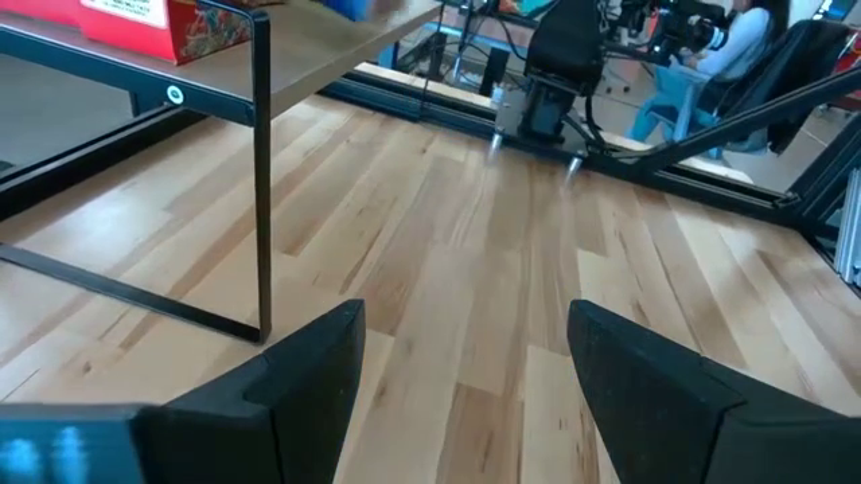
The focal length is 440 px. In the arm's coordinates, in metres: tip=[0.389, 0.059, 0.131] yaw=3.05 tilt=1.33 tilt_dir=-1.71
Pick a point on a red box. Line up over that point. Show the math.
Red box: pixel (160, 20)
Going straight down, the gripper lands: below the image
Error right in the image ≈ -0.131 m
Error up in the image ≈ 0.115 m
Image right, in the arm's axes = (cos(yaw), sin(yaw)) = (cos(3.05), sin(3.05)) = (-0.996, 0.091)
Image up, in the arm's axes = (-sin(yaw), cos(yaw)) = (-0.091, -0.996)
Move = error right × image right + error up × image up = -0.131 × (-0.996, 0.091) + 0.115 × (-0.091, -0.996) = (0.120, -0.126) m
Goal = tip + move = (0.389, 0.059) + (0.120, -0.126) = (0.509, -0.067) m
Length of the move = √(0.120² + (-0.126)²) = 0.174 m
Lined up already (within 0.02 m)? 0.174 ≥ 0.02, so no
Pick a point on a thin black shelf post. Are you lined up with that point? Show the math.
Thin black shelf post: pixel (260, 175)
Going straight down, the gripper lands: below the image
Error right in the image ≈ -0.085 m
Error up in the image ≈ 0.097 m
Image right, in the arm's axes = (cos(yaw), sin(yaw)) = (cos(3.05), sin(3.05)) = (-0.996, 0.091)
Image up, in the arm's axes = (-sin(yaw), cos(yaw)) = (-0.091, -0.996)
Move = error right × image right + error up × image up = -0.085 × (-0.996, 0.091) + 0.097 × (-0.091, -0.996) = (0.076, -0.104) m
Goal = tip + move = (0.389, 0.059) + (0.076, -0.104) = (0.465, -0.045) m
Length of the move = √(0.076² + (-0.104)²) = 0.129 m
Lined up (within 0.02 m)? 0.129 ≥ 0.02, so no
